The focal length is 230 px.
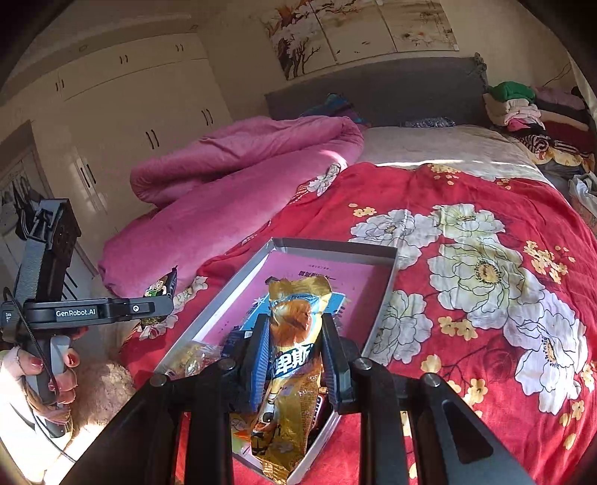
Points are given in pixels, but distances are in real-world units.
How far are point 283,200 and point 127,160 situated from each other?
2.09 metres

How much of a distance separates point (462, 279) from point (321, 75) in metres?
2.27

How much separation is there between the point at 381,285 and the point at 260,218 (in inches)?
13.27

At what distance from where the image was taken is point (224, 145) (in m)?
0.72

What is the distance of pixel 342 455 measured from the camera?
0.464ft

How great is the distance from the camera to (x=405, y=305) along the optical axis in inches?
9.77

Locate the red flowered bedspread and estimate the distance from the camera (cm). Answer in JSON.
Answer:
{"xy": [485, 336], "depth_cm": 16.4}

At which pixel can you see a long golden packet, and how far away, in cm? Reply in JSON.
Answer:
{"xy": [295, 336], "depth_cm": 10.4}

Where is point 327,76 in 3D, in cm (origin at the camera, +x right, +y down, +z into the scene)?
(29.3, -171.6, 160.6)

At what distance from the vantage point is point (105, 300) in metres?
0.12

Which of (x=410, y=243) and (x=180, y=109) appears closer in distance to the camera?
(x=410, y=243)

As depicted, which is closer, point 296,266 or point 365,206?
point 296,266

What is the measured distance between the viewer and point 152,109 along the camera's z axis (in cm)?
167.0

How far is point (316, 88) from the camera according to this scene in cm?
172.2

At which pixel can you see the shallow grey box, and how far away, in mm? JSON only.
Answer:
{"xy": [231, 295], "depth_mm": 350}

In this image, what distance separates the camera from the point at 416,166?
61.3cm

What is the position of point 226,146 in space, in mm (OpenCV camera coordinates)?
(-247, -410, 718)

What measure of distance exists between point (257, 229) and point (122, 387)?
426 mm

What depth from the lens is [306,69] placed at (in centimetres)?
171.5

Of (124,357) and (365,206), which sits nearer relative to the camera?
(124,357)
